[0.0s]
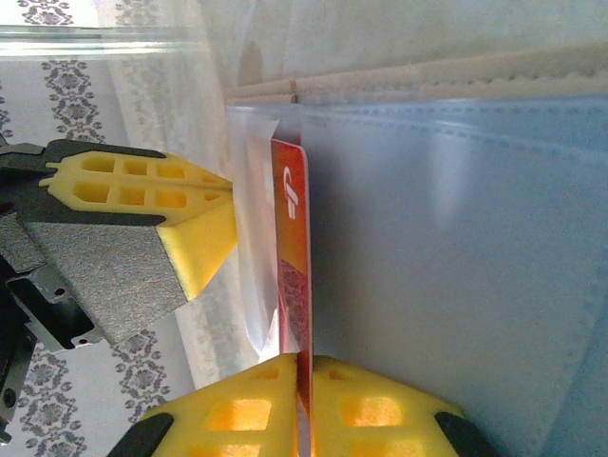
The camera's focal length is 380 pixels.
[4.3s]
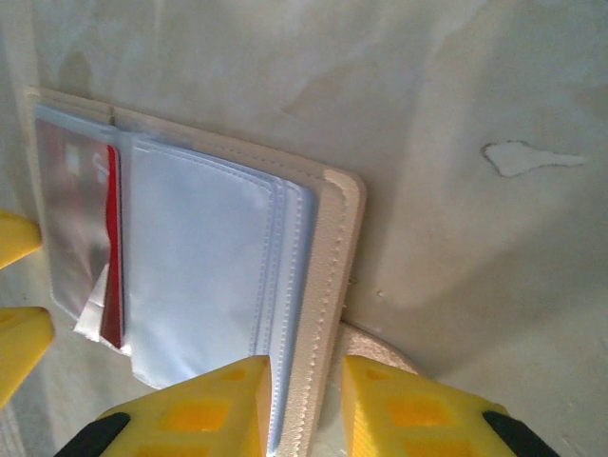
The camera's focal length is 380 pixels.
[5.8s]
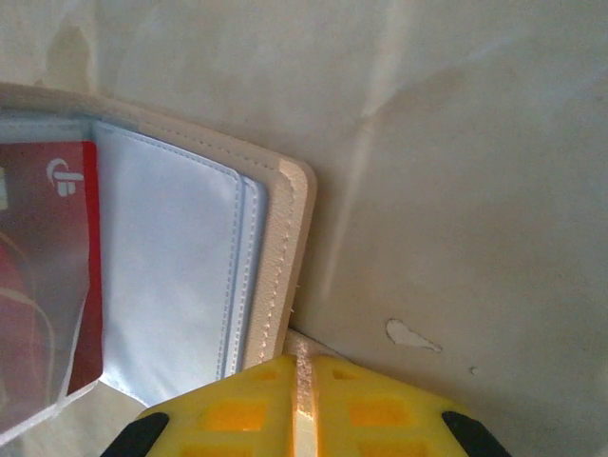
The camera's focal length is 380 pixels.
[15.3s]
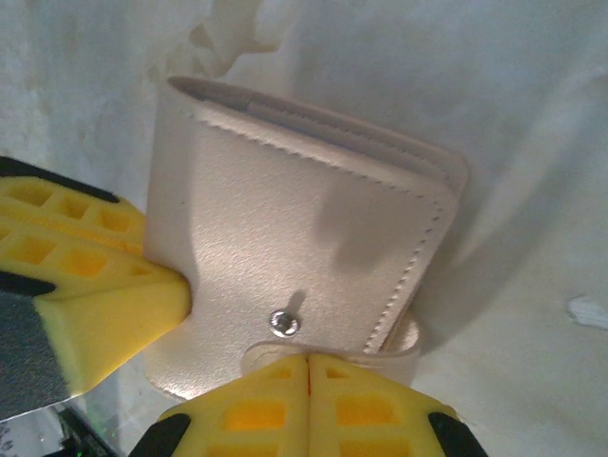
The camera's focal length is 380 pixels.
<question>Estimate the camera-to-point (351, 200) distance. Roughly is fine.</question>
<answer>3 inches</answer>
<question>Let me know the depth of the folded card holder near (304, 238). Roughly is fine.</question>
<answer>3 inches</answer>
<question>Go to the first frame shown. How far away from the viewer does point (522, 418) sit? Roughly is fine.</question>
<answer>2 inches</answer>
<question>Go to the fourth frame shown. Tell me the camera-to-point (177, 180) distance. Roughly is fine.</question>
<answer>4 inches</answer>
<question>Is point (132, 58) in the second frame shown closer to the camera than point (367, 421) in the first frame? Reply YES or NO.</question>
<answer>NO</answer>
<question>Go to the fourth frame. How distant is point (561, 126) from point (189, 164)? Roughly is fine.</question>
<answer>3 inches</answer>
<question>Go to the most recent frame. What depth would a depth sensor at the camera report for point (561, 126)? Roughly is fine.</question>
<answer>3 inches</answer>
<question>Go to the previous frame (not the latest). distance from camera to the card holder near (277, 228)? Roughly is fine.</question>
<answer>3 inches</answer>
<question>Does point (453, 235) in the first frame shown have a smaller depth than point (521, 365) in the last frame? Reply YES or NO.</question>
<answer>YES</answer>
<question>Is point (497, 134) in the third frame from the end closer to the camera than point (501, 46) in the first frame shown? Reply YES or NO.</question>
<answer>NO</answer>
